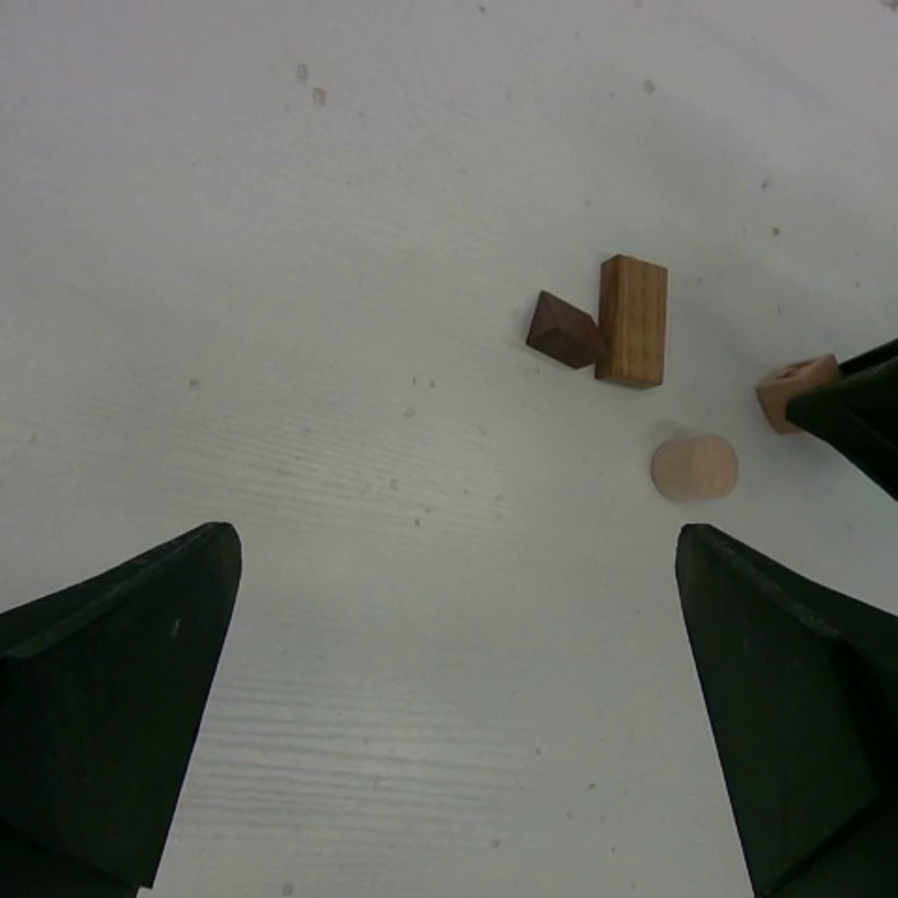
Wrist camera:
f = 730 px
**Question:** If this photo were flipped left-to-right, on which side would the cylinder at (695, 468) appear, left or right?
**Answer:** Left

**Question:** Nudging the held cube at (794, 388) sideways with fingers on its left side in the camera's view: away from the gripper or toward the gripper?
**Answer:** Away from the gripper

